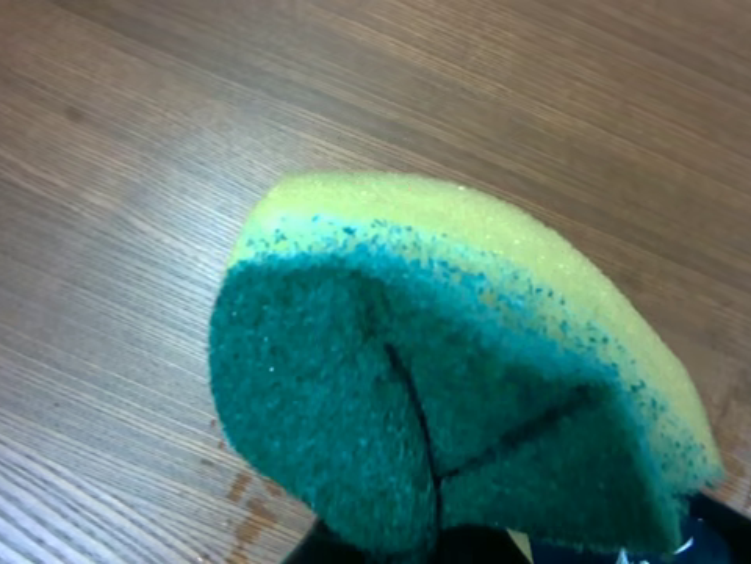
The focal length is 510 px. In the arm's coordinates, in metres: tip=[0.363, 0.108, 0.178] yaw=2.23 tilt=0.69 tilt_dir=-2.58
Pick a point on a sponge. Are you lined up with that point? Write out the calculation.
Sponge: at (454, 390)
Going straight down, the gripper lands at: (407, 463)
Offset right in the image ≈ 0.002 m
Offset up in the image ≈ 0.012 m
Image right, in the arm's axes = (cos(yaw), sin(yaw)) = (cos(2.23), sin(2.23)) = (-0.612, 0.790)
Image up, in the arm's axes = (-sin(yaw), cos(yaw)) = (-0.790, -0.612)
Move = offset right × image right + offset up × image up = 0.002 × (-0.612, 0.790) + 0.012 × (-0.790, -0.612) = (-0.011, -0.006) m
New position = tip + move = (0.363, 0.108) + (-0.011, -0.006) = (0.352, 0.102) m
Length of the move = √((-0.011)² + (-0.006)²) = 0.013 m
Lined up (within 0.02 m)? 0.013 < 0.02, so yes
